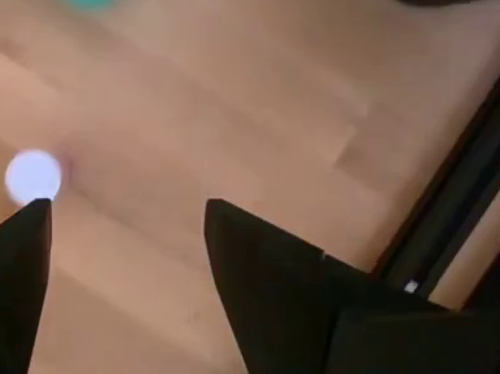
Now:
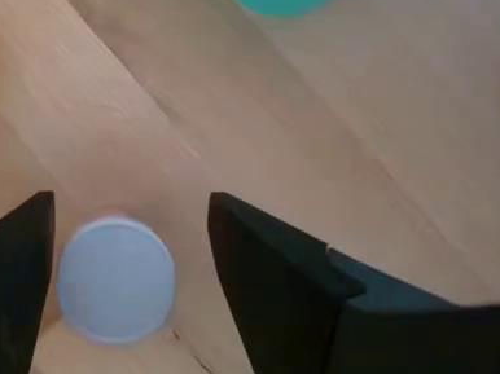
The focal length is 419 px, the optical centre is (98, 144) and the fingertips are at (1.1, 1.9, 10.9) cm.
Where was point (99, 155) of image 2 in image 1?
[25, 123]
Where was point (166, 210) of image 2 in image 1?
[76, 146]
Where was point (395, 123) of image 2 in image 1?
[199, 48]
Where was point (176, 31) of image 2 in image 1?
[45, 35]
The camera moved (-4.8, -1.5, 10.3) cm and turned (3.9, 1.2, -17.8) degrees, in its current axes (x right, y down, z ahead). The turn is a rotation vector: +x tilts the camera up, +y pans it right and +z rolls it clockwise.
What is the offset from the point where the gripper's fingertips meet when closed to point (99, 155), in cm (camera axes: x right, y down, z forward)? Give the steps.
Match in image 1: (25, 123)
Lens distortion: small
Without the rotation = (25, 123) rotated by (-3.9, -1.2, 17.8) degrees = (22, 128)
Disparity in x = 22 − 99 = -77 px
Pixels from centre = 22 − 98 = -76 px
Depth = (focal length × move right − pixels from centre × move ahead) / disparity = (419 × (-4.8) − (-76) × 10.3) / (-77) = (-2011.2 − (-782.8)) / (-77) = -1228.4 / (-77) = 16.0 cm
Right of the camera = (x − centre x) × depth / focal length = (99 − 98) × 16.0 / 419 = 0.0 cm
Down from the camera = (y − centre y) × depth / focal length = (155 − 144) × 16.0 / 419 = 0.4 cm
From the fingertips = (right, down, depth) − fingertips = (0.0, 0.4, 16.0) − (1.1, 1.9, 10.9) = (-1.1, -1.5, 5.1) cm
If I closed now, would that point be between the fingertips? no
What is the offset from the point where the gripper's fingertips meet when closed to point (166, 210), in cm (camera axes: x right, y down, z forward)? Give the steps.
Match in image 1: (76, 146)
Lens distortion: small
Without the rotation = (76, 146) rotated by (-3.9, -1.2, 17.8) degrees = (63, 166)
Disparity in x = 63 − 166 = -103 px
Pixels from centre = 63 − 98 = -35 px
Depth = (focal length × move right − pixels from centre × move ahead) / disparity = (419 × (-4.8) − (-35) × 10.3) / (-103) = (-2011.2 − (-360.5)) / (-103) = -1650.7 / (-103) = 16.0 cm
Right of the camera = (x − centre x) × depth / focal length = (166 − 98) × 16.0 / 419 = 2.6 cm
Down from the camera = (y − centre y) × depth / focal length = (210 − 144) × 16.0 / 419 = 2.5 cm
From the fingertips = (right, down, depth) − fingertips = (2.6, 2.5, 16.0) − (1.1, 1.9, 10.9) = (1.5, 0.6, 5.1) cm
If I closed now, would that point be between the fingertips? no
